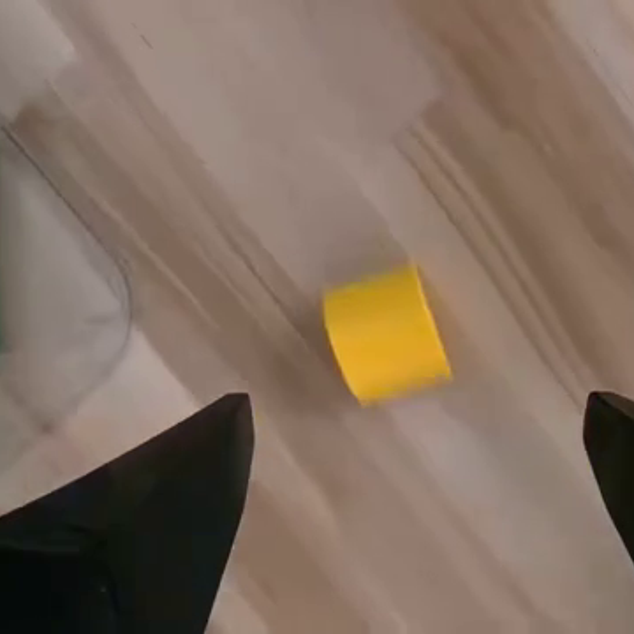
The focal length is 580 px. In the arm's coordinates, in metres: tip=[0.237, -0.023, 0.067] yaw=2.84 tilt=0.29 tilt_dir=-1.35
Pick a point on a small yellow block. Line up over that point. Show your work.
Small yellow block: at (388, 335)
Spot straight below the gripper: (440, 361)
Gap right in the picture ≈ -0.015 m
Gap up in the picture ≈ 0.007 m
Picture right, in the arm's axes = (cos(yaw), sin(yaw)) = (cos(2.84), sin(2.84)) = (-0.955, 0.297)
Picture up, in the arm's axes = (-sin(yaw), cos(yaw)) = (-0.297, -0.955)
Move = gap right × picture right + gap up × picture up = -0.015 × (-0.955, 0.297) + 0.007 × (-0.297, -0.955) = (0.012, -0.011) m
Goal = tip + move = (0.237, -0.023) + (0.012, -0.011) = (0.249, -0.034) m
Length of the move = √(0.012² + (-0.011)²) = 0.016 m
Already lined up (within 0.02 m)? 0.016 < 0.02, so yes
